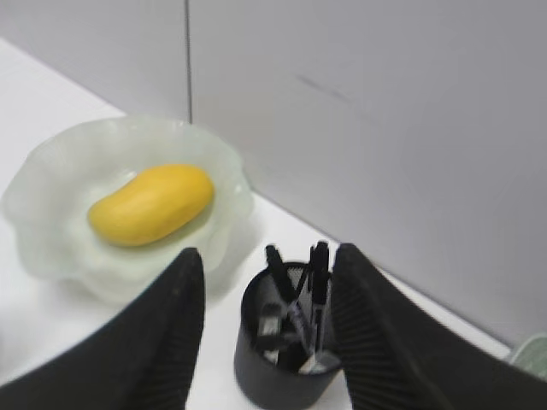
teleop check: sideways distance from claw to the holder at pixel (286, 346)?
Right: 1.1 cm
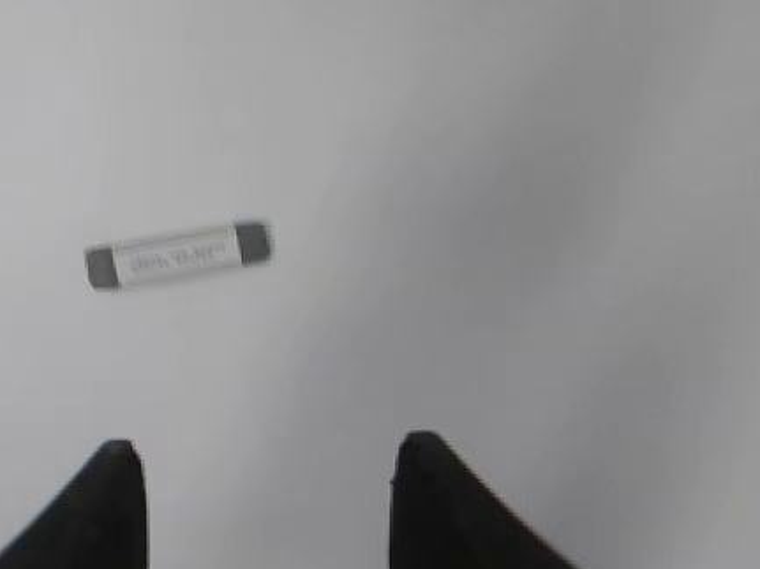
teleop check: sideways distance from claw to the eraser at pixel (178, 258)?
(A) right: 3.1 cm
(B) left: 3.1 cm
B
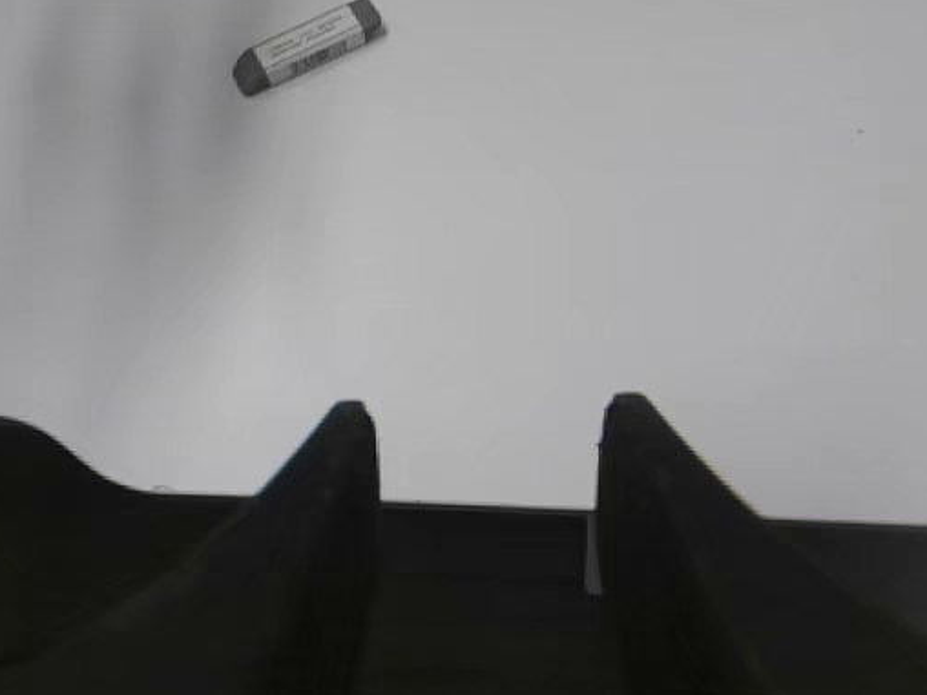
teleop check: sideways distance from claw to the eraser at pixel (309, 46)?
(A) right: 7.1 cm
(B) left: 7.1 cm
B
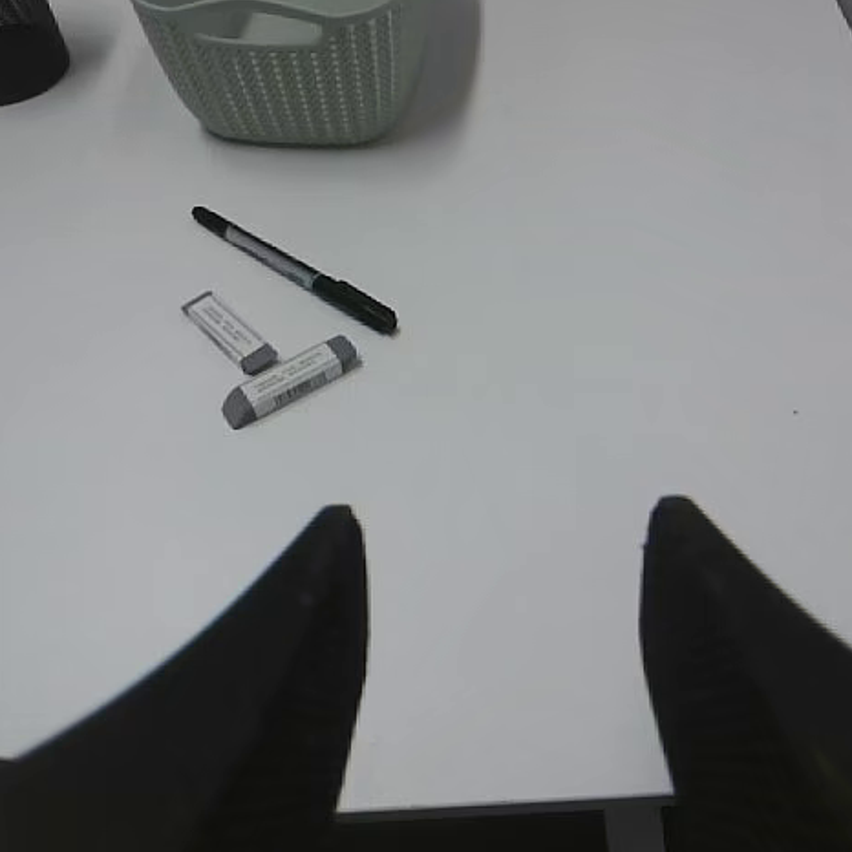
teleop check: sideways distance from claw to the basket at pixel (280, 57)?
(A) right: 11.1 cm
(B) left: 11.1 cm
B
